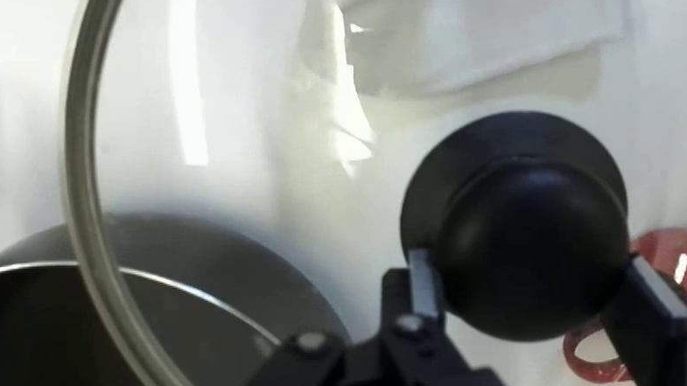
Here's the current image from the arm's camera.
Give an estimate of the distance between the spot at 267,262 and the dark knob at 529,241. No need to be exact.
8 inches
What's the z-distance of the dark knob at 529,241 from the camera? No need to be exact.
5 inches
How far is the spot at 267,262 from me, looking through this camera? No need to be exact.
13 inches
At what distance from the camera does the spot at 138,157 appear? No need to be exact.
15 inches
